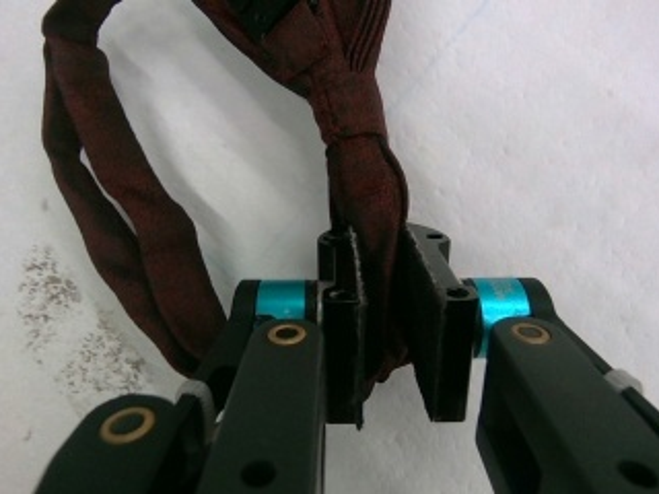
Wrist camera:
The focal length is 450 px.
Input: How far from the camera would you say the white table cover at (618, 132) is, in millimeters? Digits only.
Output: 119
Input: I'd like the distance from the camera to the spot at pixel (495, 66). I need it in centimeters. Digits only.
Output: 12.5
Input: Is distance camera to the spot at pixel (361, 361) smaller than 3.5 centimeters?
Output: No.
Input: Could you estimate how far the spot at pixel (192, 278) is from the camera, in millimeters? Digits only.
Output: 97
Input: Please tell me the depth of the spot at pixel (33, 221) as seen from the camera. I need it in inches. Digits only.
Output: 5.1
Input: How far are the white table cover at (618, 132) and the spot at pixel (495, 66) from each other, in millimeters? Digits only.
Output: 38
